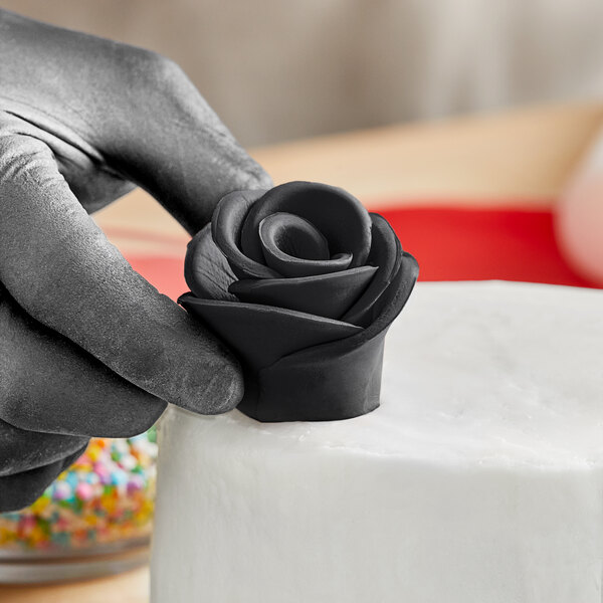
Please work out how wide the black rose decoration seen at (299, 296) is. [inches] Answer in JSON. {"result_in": 2.0}
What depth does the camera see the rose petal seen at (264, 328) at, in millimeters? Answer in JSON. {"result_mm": 289}
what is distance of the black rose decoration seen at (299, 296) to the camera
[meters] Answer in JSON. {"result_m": 0.286}
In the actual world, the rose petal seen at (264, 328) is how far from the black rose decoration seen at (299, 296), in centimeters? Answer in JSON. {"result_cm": 1.0}
